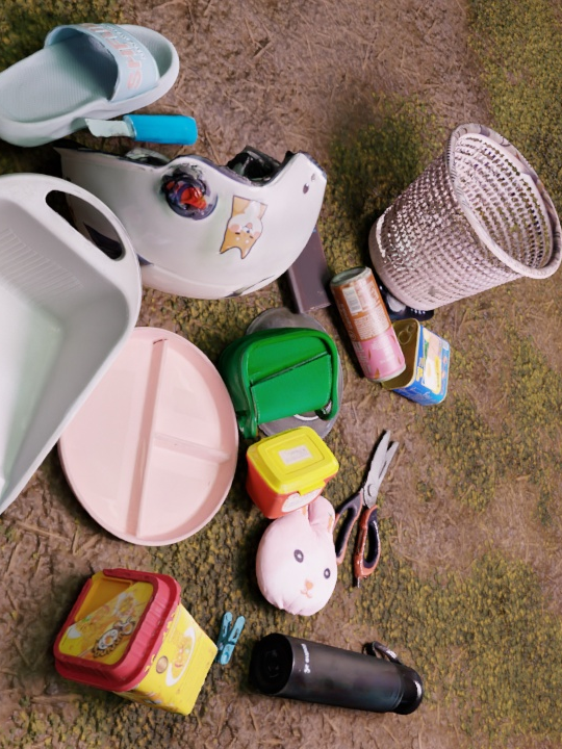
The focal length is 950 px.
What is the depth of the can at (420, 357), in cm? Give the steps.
Opposite edges: (416, 321), (416, 402)
True span: about 11.4 cm
Apparent span = 402 - 321 = 81 px
Depth = focal length * true span / apparent span = 950 * 11.4 / 81 = 133.7 cm
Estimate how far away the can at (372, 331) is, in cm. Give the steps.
Opposite edges: (347, 269), (389, 380)
True span: about 15.5 cm
Apparent span = sqrt((389 - 347)^2 + (380 - 269)^2) = 119 px
Depth = focal length * true span / apparent span = 950 * 15.5 / 119 = 123.7 cm
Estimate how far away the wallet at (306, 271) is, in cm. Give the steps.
Opposite edges: (312, 233), (330, 304)
True span: about 9.4 cm
Apparent span = sqrt((330 - 312)^2 + (304 - 233)^2) = 73 px
Depth = focal length * true span / apparent span = 950 * 9.4 / 73 = 122.3 cm
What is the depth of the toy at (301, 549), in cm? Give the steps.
Opposite edges: (315, 498), (315, 613)
True span: about 13.6 cm
Apparent span = 613 - 498 = 115 px
Depth = focal length * true span / apparent span = 950 * 13.6 / 115 = 112.3 cm
